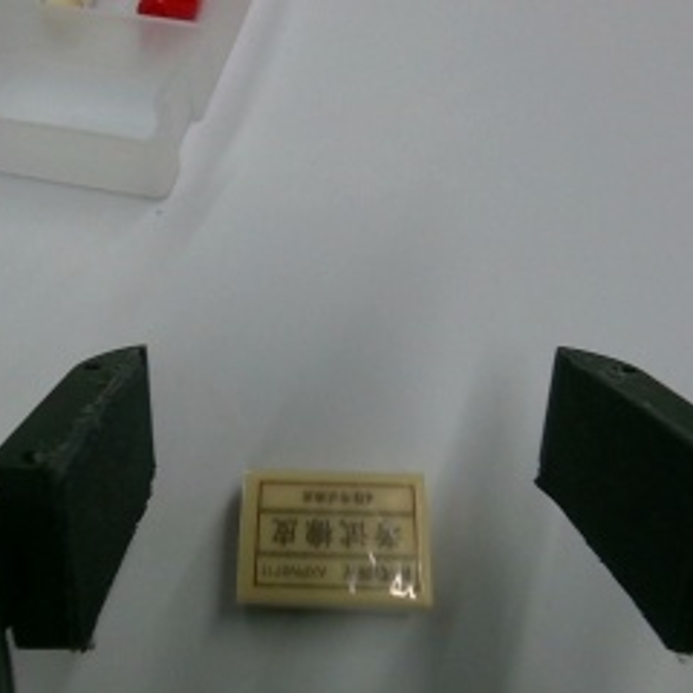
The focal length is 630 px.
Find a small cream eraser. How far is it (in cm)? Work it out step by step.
Location: (333, 535)
Edge pixels: (241, 538), (425, 538)
Apparent span = 425 - 241 = 184 px
Actual span: about 3.2 cm
Distance from the camera = focal length * actual span / apparent span = 630 * 3.2 / 184 = 11.0 cm
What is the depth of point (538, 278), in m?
0.15
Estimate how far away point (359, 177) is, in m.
0.16
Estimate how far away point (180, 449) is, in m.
0.13
